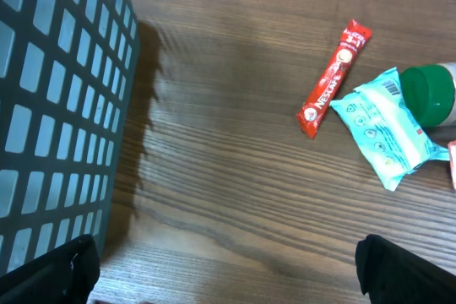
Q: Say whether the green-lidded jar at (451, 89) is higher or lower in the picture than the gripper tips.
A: In the picture, the green-lidded jar at (451, 89) appears higher than the gripper tips.
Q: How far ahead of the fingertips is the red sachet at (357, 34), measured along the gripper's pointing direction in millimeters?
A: Close to 292 mm.
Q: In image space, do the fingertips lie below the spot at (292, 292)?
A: No.
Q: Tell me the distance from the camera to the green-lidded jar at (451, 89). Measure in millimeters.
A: I'd estimate 265 mm.
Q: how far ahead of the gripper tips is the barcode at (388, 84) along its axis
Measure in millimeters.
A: Approx. 233 mm.
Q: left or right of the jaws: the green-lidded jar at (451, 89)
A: Looks like right.
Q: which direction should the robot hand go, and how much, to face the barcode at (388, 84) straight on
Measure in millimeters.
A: Move the gripper 175 mm to the right and 7 mm up.
